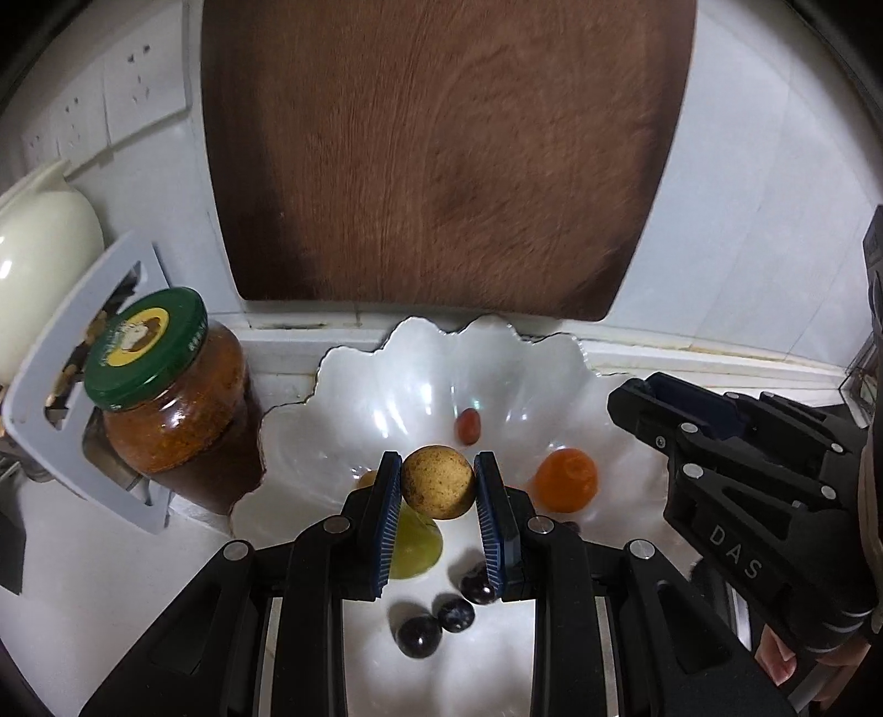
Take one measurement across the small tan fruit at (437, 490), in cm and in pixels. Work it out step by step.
Physical size ≈ 2.5 cm
Opposite edges: (437, 445), (437, 519)
Apparent size = 519 - 445 = 74 px
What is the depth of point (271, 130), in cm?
12.8
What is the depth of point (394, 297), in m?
0.213
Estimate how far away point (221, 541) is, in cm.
18.8
